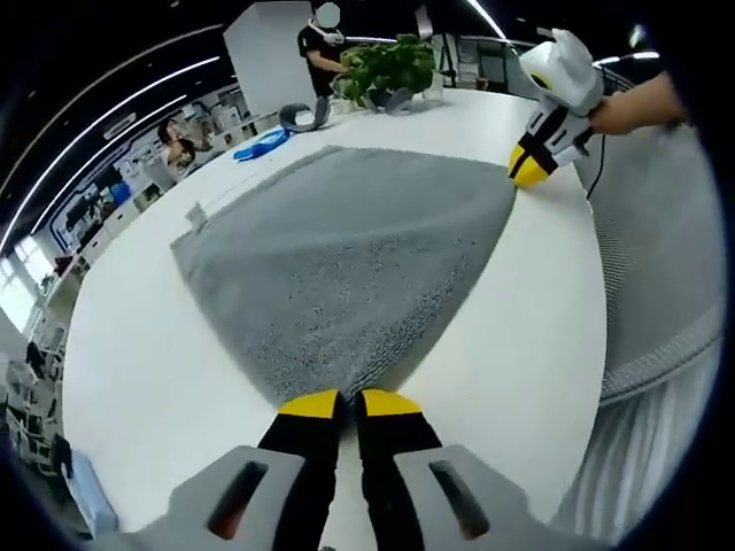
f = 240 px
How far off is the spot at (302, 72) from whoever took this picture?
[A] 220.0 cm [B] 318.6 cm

[A] 220.0 cm

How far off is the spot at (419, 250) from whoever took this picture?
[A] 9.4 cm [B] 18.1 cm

[B] 18.1 cm

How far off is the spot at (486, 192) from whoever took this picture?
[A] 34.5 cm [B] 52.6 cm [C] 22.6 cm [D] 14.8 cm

[C] 22.6 cm

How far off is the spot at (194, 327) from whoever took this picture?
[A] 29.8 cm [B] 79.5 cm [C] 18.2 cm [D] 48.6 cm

[C] 18.2 cm

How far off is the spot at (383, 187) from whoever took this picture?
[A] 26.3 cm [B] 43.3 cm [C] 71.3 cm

[A] 26.3 cm

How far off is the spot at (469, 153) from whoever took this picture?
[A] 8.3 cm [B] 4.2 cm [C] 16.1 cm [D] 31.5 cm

[D] 31.5 cm

